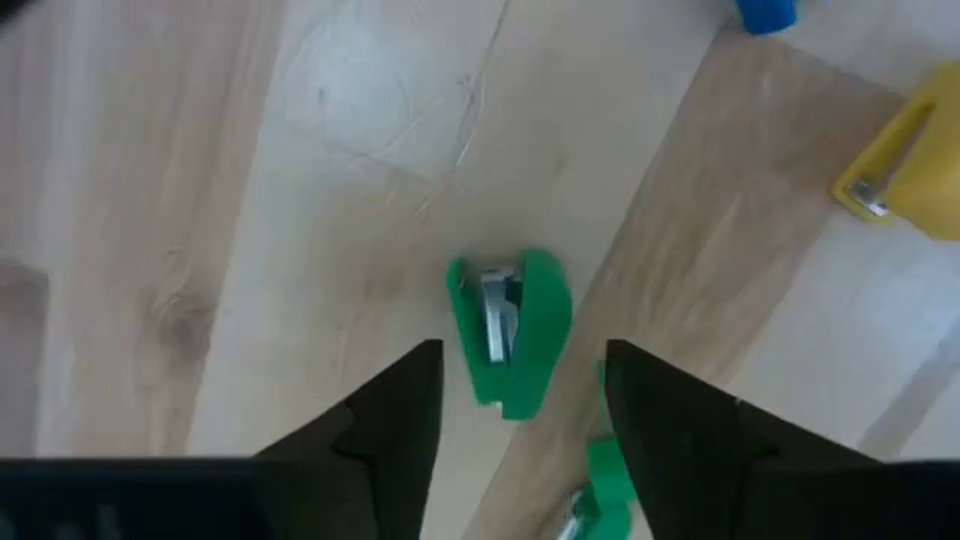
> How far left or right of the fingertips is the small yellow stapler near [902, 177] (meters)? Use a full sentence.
The left/right displacement of the small yellow stapler near [902, 177] relative to the tool tip is 0.071 meters right.
